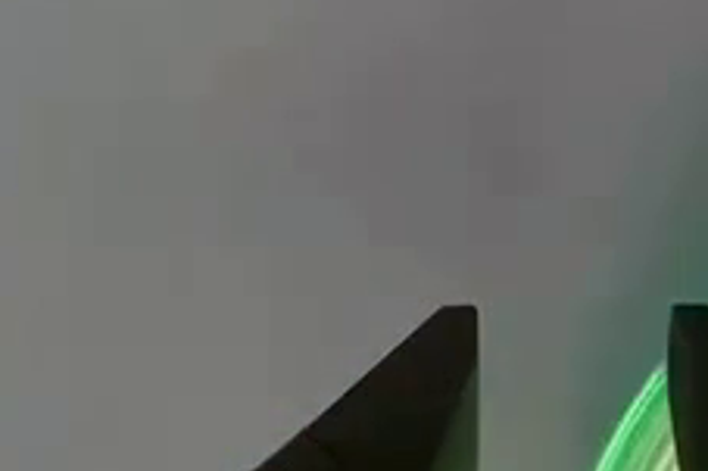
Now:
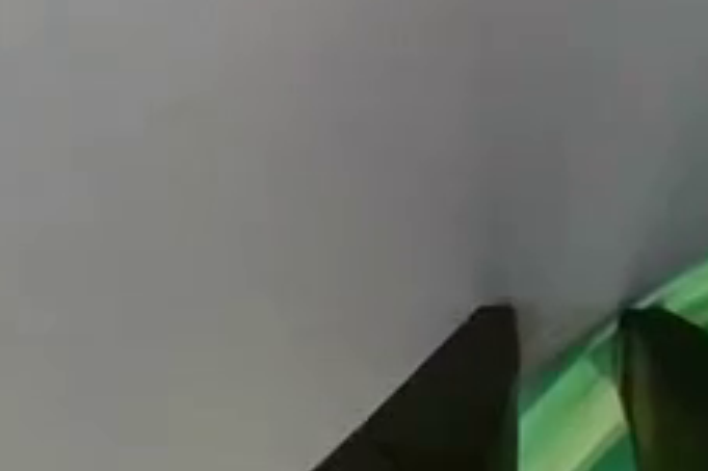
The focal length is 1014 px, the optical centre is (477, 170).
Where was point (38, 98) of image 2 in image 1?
[294, 114]
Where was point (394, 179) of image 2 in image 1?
[579, 194]
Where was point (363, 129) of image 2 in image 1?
[559, 152]
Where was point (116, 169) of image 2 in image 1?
[350, 176]
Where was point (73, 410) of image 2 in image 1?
[278, 380]
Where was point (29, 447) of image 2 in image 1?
[235, 411]
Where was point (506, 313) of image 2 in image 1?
on the gripper
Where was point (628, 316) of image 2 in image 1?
on the gripper
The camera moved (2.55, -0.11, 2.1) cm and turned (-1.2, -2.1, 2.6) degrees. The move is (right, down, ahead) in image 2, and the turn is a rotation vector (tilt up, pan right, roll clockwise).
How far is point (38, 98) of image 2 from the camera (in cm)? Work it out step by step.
Match in image 1: (294, 114)
Lens distortion: small
Corrected for the turn = (294, 114) rotated by (1.2, 2.1, -2.6) degrees = (329, 101)
Parallax in x = 329 - 38 = 291 px
Pixels from centre = 329 - 477 = -148 px
Depth = (focal length · move right - pixels from centre · move ahead) / parallax = (1014 · 2.55 - (-148) · 2.1) / 291 = (2585.7 - (-310.8)) / 291 = 2896.5 / 291 = 10.0 cm
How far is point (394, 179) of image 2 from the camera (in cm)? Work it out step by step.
Match in image 1: (579, 194)
Lens distortion: small
Corrected for the turn = (579, 194) rotated by (1.2, 2.1, -2.6) degrees = (617, 167)
Parallax in x = 617 - 394 = 223 px
Pixels from centre = 617 - 477 = 140 px
Depth = (focal length · move right - pixels from centre · move ahead) / parallax = (1014 · 2.55 - 140 · 2.1) / 223 = (2585.7 - 294) / 223 = 2291.7 / 223 = 10.3 cm
